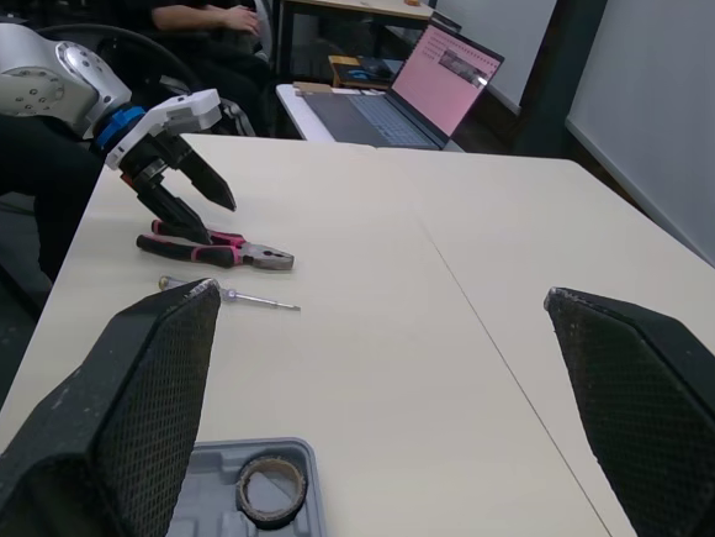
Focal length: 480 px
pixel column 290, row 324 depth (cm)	45.5
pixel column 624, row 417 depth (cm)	7.7
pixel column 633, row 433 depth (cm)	7.5
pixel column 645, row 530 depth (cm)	7.2
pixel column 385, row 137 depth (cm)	111.1
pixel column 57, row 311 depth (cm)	40.9
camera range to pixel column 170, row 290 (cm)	8.9
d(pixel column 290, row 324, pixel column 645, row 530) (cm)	39.8
